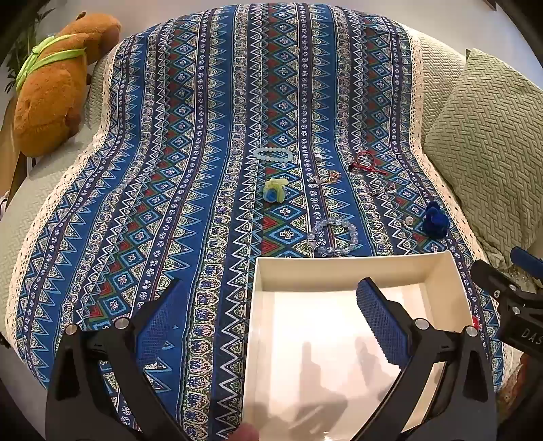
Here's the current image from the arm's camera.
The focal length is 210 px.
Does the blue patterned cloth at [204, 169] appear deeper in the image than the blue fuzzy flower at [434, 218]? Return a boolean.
true
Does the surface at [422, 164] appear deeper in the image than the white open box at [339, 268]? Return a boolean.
true
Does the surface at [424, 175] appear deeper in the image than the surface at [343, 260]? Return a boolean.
true
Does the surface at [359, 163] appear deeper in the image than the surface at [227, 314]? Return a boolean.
true
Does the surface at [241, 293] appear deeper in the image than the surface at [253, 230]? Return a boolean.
false
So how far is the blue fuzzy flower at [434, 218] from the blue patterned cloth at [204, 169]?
37.2 centimetres
